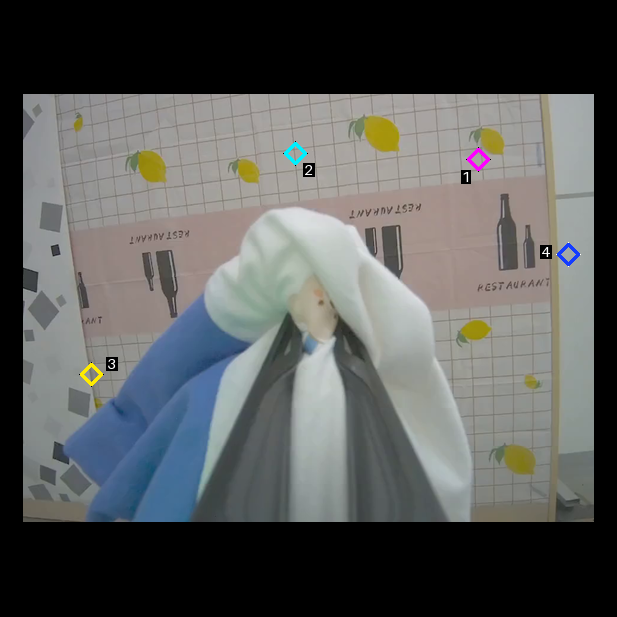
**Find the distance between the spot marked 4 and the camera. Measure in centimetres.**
about 85.9 centimetres

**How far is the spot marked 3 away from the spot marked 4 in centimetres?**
about 146.6 centimetres

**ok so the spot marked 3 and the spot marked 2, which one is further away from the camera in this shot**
the spot marked 3

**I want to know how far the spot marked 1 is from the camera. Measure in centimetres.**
about 70.4 centimetres

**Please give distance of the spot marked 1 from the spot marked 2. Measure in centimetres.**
about 45.3 centimetres

